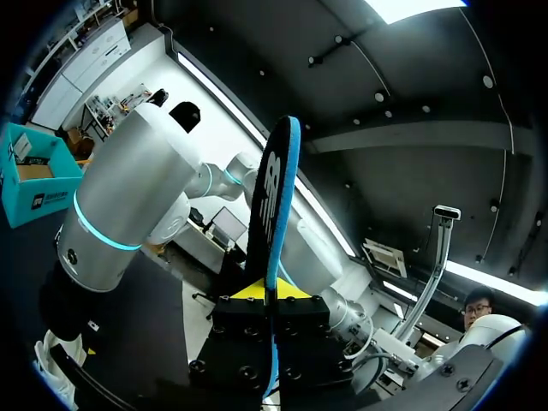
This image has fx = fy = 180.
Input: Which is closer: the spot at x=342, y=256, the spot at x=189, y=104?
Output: The spot at x=189, y=104
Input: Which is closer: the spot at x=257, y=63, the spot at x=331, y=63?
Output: The spot at x=331, y=63
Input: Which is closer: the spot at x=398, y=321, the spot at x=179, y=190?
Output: The spot at x=179, y=190
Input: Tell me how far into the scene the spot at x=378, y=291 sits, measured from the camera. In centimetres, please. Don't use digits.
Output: Four hundred sixty-four centimetres
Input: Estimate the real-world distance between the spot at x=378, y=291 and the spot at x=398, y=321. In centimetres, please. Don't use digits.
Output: One hundred fifty-seven centimetres
